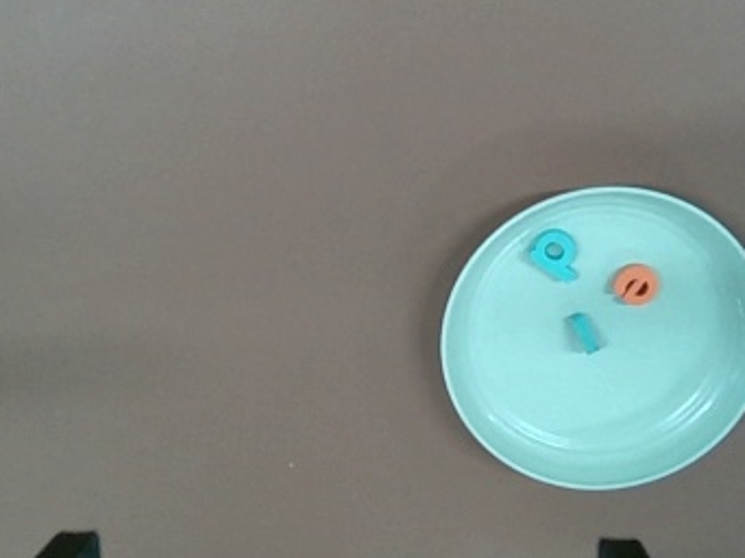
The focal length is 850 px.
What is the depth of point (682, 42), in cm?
48.1
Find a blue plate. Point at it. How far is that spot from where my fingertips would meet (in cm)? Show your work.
Where the fingertips would meet: pixel (357, 556), depth ≈ 16.4 cm
Blue plate: pixel (589, 389), depth ≈ 54.1 cm
Forward = object depth - fingertip depth = 54.1 - 16.4 = 37.7 cm
Right of the fingertips ≈ 12.4 cm
Down from the fingertips ≈ 3.0 cm
Straight-line distance = √(forward² + right² + down²) = √(37.7² + 12.4² + 3.0²) = 39.8 cm
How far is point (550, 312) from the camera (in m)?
0.526
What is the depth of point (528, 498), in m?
0.570
